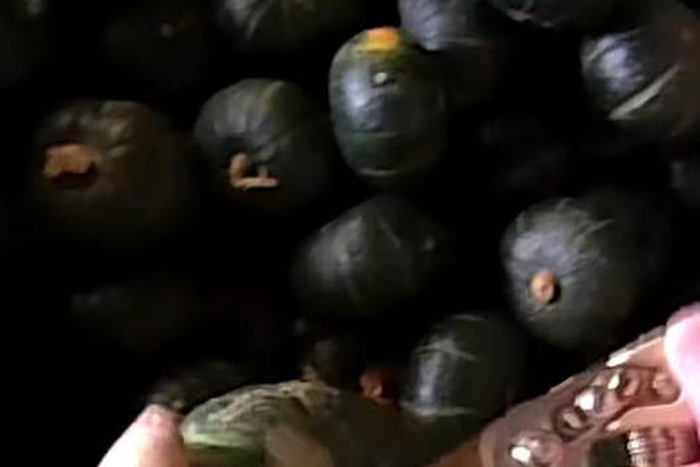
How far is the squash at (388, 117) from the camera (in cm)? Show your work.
Edge pixels: (385, 26), (385, 188)
Real size ≈ 8.3 cm
Size in pixels = 188 − 26 = 162 px
Focal length ≈ 1050 px
Distance = focal length × real size / size in pixels = 1050 × 8.3 / 162 = 53.8 cm
